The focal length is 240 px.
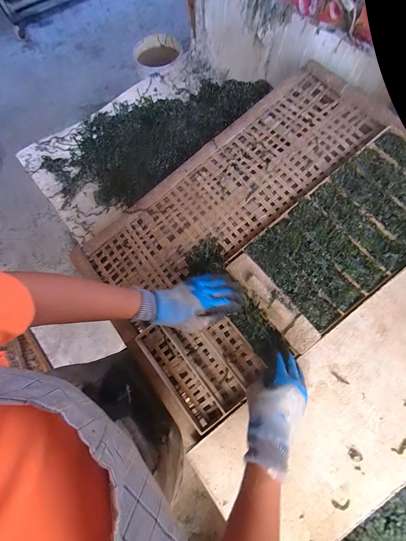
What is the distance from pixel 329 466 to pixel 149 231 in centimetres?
57.8

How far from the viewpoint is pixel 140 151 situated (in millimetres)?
745

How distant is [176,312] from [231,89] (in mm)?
790

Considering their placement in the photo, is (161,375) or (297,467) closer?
(297,467)

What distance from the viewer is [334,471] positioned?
1.343 ft

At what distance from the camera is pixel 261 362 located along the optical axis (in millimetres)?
497

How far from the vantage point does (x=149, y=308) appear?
412 millimetres

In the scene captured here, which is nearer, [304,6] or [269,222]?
[269,222]

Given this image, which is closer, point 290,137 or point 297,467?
point 297,467

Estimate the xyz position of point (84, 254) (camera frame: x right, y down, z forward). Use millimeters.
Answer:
(-291, -39, 597)

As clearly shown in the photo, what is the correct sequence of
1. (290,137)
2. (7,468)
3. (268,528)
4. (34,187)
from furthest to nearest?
(34,187) → (290,137) → (268,528) → (7,468)

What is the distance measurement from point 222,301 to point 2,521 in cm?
34.8

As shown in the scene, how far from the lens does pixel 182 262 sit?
1.829 ft

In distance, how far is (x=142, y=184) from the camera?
72.1 cm

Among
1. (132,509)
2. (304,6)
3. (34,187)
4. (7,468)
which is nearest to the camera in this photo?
(7,468)

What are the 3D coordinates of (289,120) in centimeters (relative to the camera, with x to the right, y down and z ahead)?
(21.4, -37.3, 60.4)

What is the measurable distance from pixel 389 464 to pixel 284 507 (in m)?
0.19

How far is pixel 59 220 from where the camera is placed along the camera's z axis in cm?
151.2

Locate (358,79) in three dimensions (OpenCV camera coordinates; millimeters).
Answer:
(396, -489, 622)

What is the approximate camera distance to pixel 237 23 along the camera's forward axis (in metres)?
0.80

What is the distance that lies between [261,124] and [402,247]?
43.1 centimetres

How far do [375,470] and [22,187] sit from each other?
2.02m

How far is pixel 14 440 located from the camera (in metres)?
0.18
